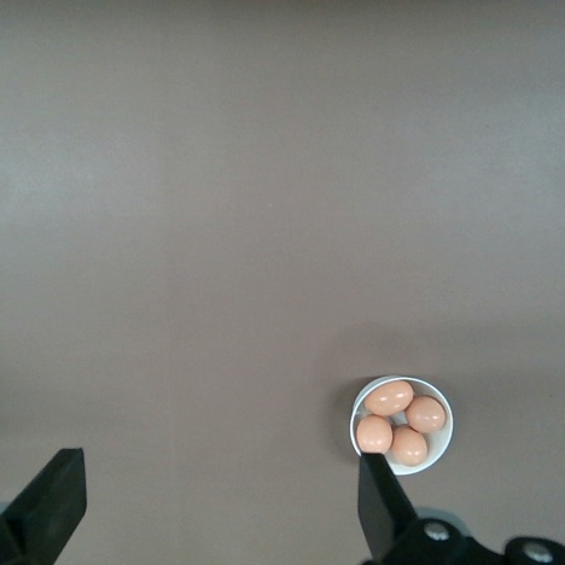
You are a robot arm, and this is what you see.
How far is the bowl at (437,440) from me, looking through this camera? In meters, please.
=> 0.552
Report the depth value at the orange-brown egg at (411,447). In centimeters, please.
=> 53.5
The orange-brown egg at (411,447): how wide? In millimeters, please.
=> 39
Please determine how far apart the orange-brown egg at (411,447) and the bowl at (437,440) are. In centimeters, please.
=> 4.1
